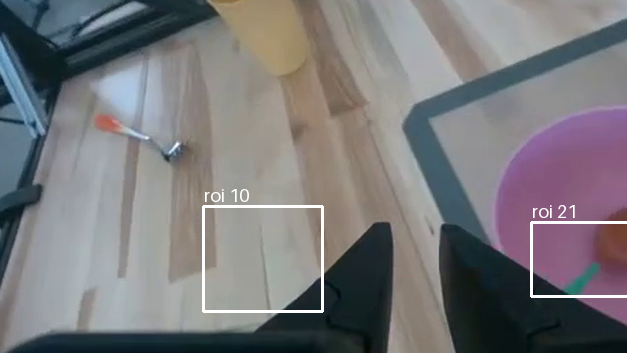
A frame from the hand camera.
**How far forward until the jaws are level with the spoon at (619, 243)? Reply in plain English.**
Still 0.145 metres.

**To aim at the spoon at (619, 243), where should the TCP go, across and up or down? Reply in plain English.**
0.141 metres to the right and 0.086 metres down, then it's aligned.

